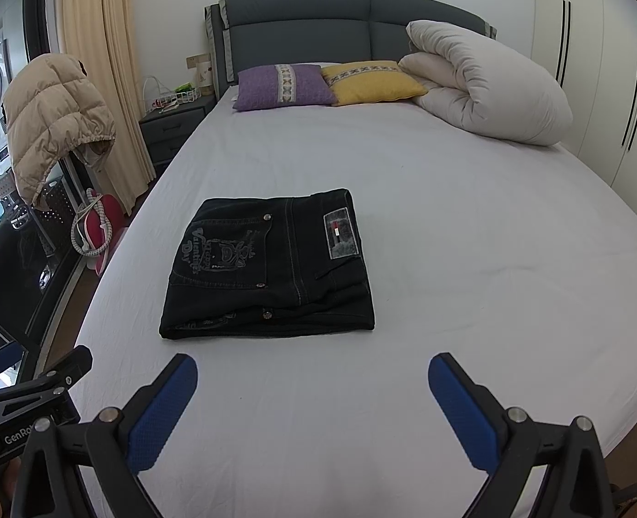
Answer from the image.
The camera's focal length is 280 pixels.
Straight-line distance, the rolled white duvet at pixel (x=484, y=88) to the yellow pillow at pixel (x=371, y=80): 23.5 inches.
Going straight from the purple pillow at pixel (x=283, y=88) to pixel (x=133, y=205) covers 48.4 inches.
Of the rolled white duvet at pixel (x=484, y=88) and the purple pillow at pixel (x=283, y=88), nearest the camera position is the rolled white duvet.
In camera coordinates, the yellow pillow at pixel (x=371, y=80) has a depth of 48.0 inches.
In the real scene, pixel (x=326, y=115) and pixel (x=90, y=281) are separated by 55.7 inches, point to point.
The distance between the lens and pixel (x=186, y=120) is 63.3 inches.
